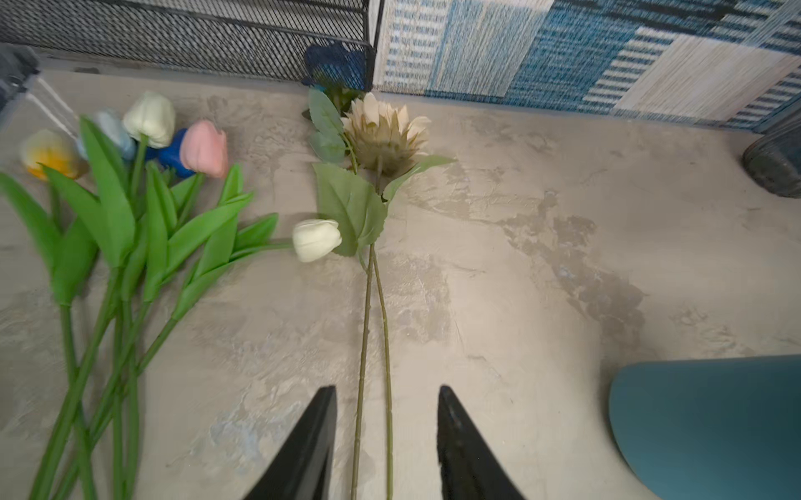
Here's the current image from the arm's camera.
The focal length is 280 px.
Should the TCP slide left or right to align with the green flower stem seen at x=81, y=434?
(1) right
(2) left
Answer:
2
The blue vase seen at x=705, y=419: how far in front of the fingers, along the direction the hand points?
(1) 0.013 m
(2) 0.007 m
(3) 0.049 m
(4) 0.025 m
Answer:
3
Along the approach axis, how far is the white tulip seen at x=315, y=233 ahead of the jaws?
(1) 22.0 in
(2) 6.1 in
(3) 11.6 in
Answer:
2
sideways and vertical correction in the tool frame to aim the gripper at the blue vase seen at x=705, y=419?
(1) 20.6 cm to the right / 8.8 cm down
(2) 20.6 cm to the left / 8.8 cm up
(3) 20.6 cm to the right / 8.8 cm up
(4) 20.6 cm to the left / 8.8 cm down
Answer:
1
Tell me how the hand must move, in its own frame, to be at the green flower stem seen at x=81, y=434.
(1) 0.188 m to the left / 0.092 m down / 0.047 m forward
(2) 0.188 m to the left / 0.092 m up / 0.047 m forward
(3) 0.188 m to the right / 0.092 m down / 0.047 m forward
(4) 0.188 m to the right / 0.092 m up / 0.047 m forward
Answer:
1
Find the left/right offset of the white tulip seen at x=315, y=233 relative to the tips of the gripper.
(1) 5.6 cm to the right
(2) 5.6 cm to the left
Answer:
2
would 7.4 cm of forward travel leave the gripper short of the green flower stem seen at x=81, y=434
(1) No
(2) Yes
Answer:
1
